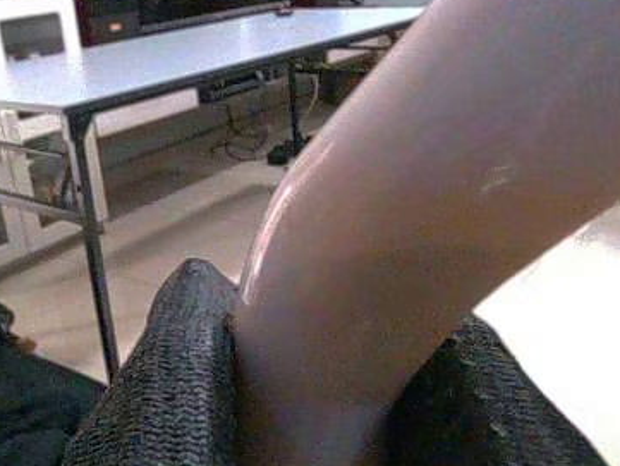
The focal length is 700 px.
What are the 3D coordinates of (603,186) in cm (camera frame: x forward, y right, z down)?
(6.4, 2.6, -0.4)

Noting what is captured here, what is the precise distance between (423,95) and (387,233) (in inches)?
0.49

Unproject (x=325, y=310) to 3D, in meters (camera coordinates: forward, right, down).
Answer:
(0.067, 0.001, 0.007)

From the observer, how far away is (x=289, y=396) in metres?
0.074

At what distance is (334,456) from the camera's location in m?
0.078

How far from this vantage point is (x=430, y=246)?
6.2cm

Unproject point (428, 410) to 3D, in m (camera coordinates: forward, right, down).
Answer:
(0.070, 0.012, 0.018)

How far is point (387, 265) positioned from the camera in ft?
0.209

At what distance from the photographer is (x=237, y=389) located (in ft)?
0.251

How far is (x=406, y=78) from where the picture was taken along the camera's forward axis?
6.4cm

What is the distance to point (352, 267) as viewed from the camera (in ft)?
0.212

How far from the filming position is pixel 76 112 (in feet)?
3.656

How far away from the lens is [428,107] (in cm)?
6.2
